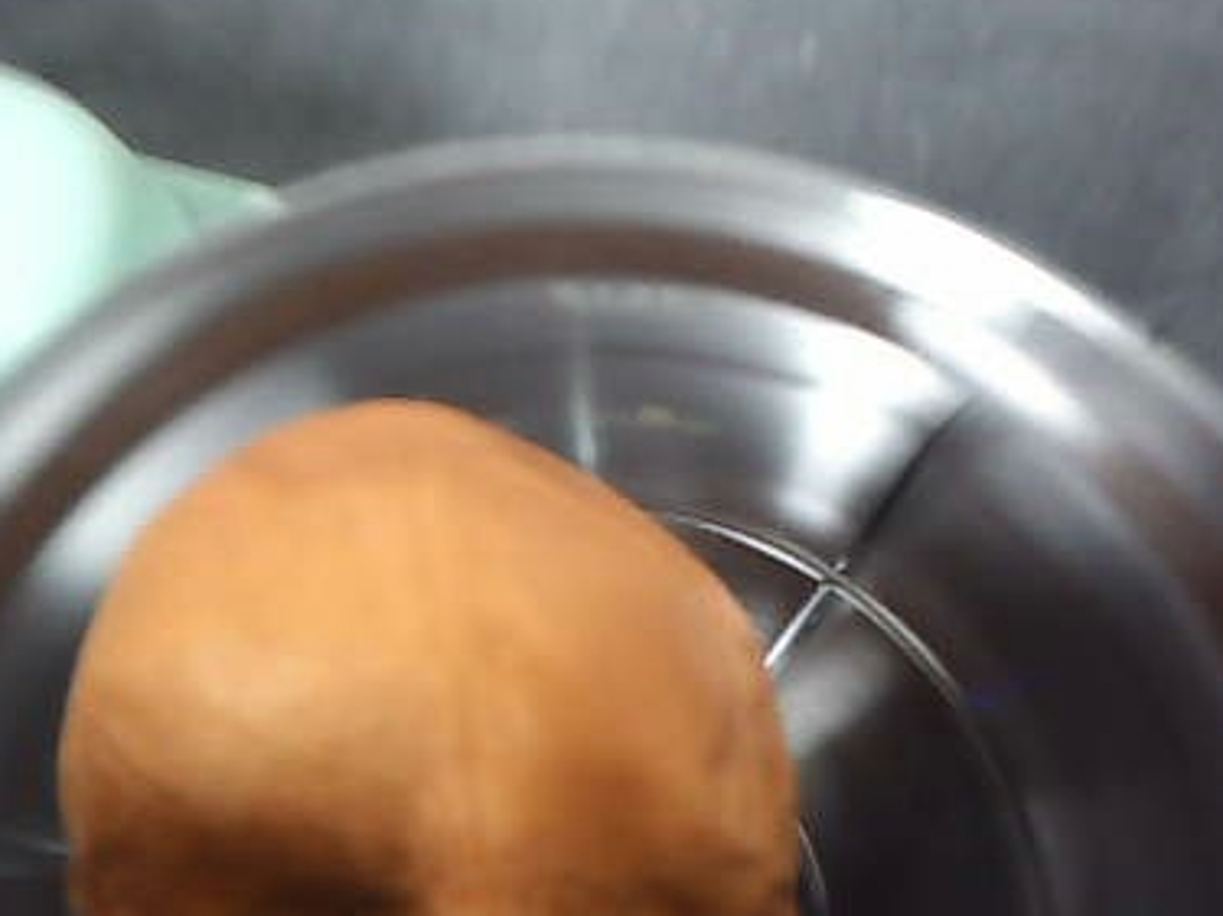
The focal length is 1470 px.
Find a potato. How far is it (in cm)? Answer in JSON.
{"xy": [451, 888], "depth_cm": 7.8}
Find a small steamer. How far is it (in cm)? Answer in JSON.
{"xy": [1087, 777], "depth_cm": 14.1}
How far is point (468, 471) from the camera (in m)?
0.087
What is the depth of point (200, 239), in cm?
14.0
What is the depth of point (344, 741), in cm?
7.9
